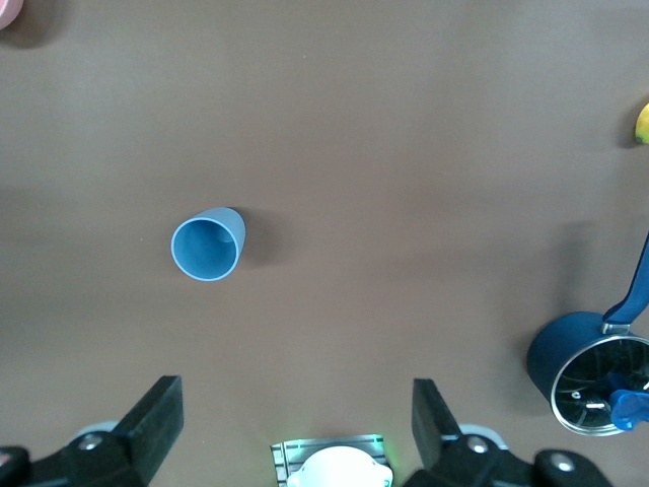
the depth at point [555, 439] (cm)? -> approx. 68.0 centimetres
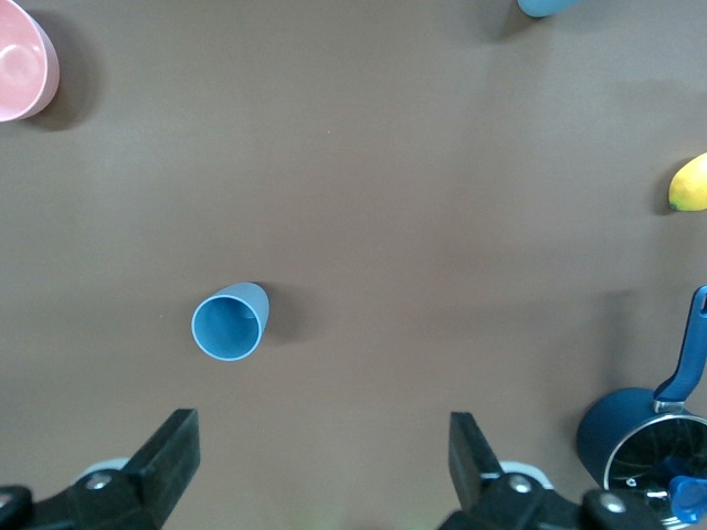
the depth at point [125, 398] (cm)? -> approx. 60.5 centimetres
